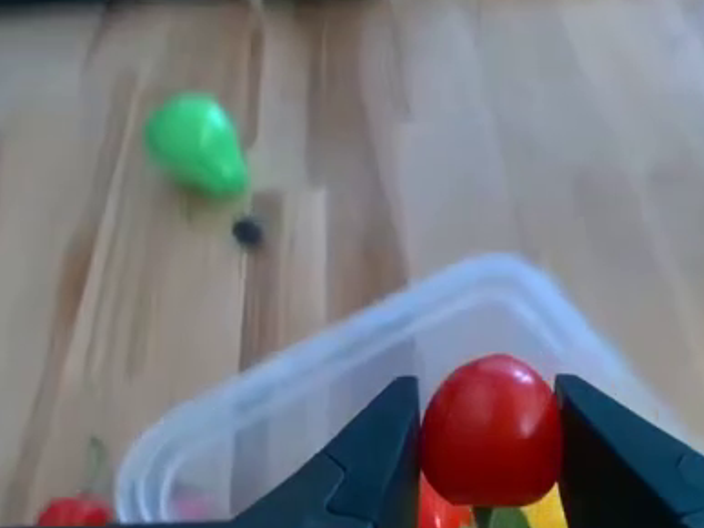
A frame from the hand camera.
> Suppose the red fruit seen at (71, 510) is to be moved into the small red tomato seen at (492, 434)'s column of the photo. Is the needed shift toward the left?
A. yes
B. no
B. no
> In image pixels, stepping by dx = x of the small red tomato seen at (492, 434) minus x of the red fruit seen at (71, 510) moves you which way, left or right?
A. right
B. left
A. right
> With +z pointing forward from the camera, does the small red tomato seen at (492, 434) have the greater z coordinate compared with the red fruit seen at (71, 510)?
A. yes
B. no
B. no
